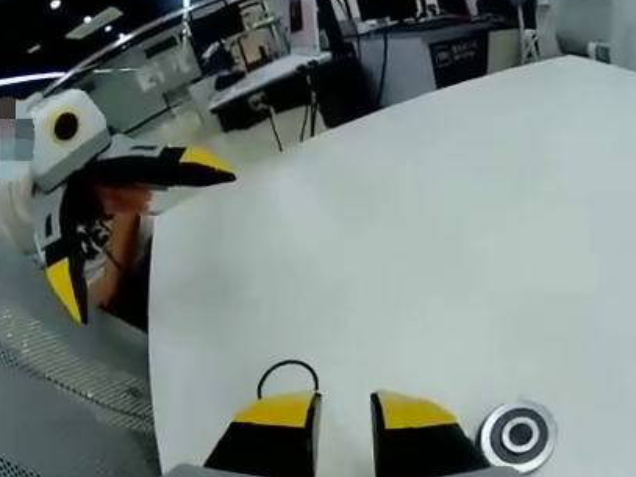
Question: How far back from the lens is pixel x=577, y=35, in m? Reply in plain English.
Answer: Pixel x=577, y=35 has a depth from the camera of 1.32 metres.

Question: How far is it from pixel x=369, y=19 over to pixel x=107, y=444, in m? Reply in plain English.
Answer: A straight line from pixel x=369, y=19 to pixel x=107, y=444 would be 2.81 metres long.

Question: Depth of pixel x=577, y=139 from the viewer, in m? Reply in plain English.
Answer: In this image, the depth of pixel x=577, y=139 is roughly 0.33 metres.

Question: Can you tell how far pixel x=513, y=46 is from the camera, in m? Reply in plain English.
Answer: The range from the camera to pixel x=513, y=46 is 1.77 metres.

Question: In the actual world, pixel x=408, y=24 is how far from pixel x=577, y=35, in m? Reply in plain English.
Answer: The estimated distance from pixel x=577, y=35 to pixel x=408, y=24 is 1.24 metres.

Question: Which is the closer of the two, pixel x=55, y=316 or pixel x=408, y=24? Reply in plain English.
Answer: Between pixel x=55, y=316 and pixel x=408, y=24, the one more in the foreground is pixel x=55, y=316.

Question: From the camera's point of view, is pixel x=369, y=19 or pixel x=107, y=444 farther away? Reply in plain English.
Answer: Seen from the camera, of pixel x=107, y=444 and pixel x=369, y=19 the further one is pixel x=369, y=19.

